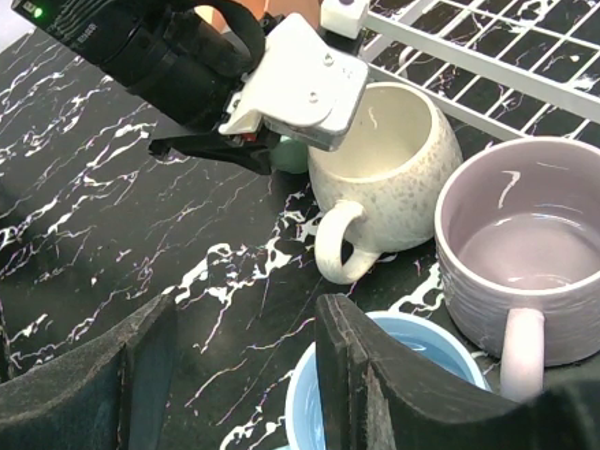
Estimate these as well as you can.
The separation between the fingertips and the light blue mug at [306, 416] measures 0.129 metres.
The separation between the fingertips and the lilac mug at [535, 240] measures 0.244 metres.
The separation between the fingertips and the cream mug at [377, 162] measures 0.230 metres.
